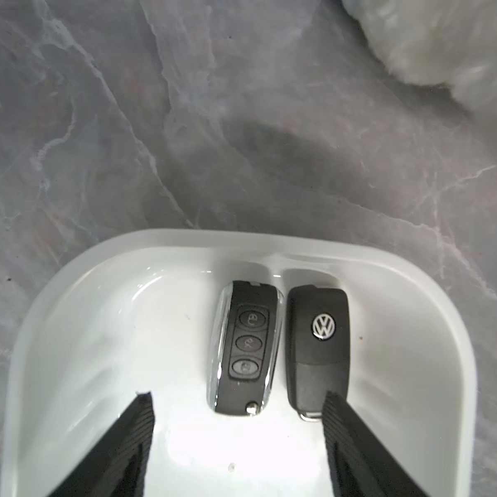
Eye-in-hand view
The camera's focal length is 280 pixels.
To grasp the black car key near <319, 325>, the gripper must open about 3 centimetres.
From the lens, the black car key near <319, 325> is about 14 centimetres away.
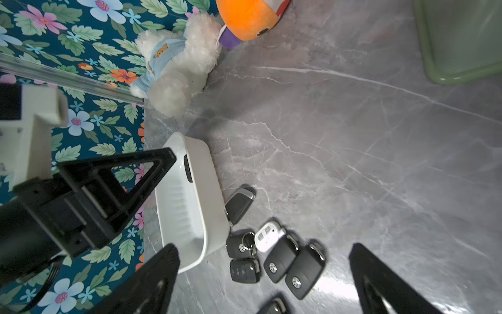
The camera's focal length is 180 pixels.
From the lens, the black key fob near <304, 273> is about 23 centimetres away.
